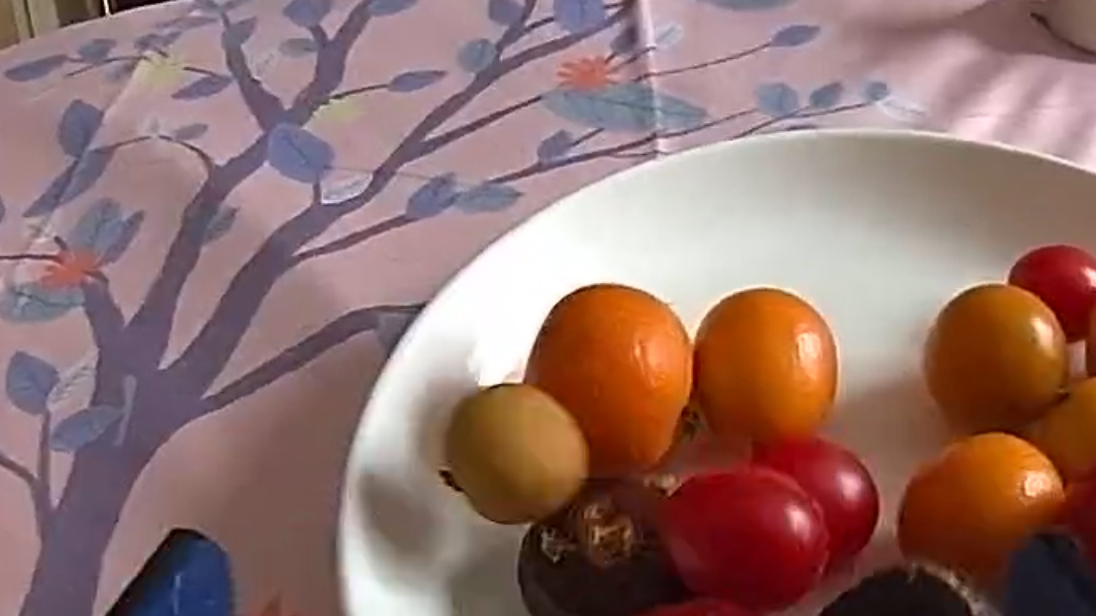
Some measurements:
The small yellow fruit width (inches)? ~1.2 in.
